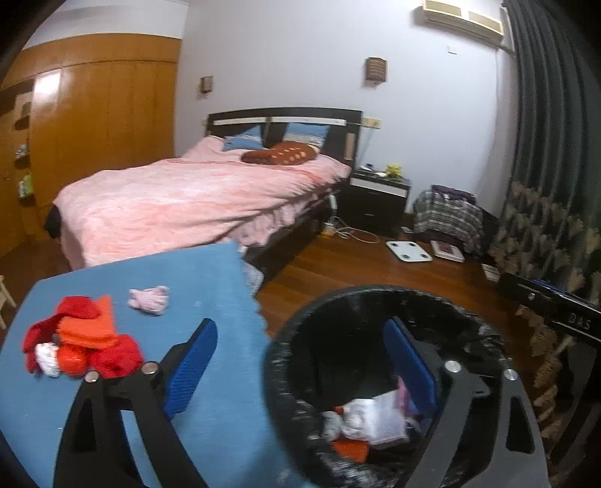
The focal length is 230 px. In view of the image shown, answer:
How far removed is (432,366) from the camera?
6.8cm

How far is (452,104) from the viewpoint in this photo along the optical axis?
1.37 m

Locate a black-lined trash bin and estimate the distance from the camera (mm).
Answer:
(376, 297), 372 mm

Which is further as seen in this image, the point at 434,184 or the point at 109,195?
the point at 434,184

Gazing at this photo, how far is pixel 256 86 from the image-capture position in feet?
6.71

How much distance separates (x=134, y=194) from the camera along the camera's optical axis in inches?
29.13

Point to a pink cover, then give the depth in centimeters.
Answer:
[195, 195], 78.2 centimeters

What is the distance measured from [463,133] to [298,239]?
1.76 m

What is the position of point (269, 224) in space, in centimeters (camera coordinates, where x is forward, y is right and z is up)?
(109.8, -14.7, 15.0)

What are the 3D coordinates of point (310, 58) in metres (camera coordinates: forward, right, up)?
(1.688, 0.106, 1.990)

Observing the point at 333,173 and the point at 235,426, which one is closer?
the point at 235,426

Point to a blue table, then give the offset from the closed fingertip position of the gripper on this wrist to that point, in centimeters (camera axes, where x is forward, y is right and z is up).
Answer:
(210, 278), offset (26.8, -16.3, -0.6)

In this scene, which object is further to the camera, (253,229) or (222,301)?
(253,229)

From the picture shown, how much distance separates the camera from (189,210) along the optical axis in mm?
709

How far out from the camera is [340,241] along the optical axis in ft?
5.53

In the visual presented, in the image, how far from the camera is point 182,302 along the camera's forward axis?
13.26 inches

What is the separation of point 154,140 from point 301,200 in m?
2.82

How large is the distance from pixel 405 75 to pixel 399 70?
0.266 feet

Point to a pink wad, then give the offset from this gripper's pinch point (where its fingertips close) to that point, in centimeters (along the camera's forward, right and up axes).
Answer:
(148, 300), offset (16.0, -22.9, -3.3)

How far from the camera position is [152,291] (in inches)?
11.86

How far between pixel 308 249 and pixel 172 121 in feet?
10.09
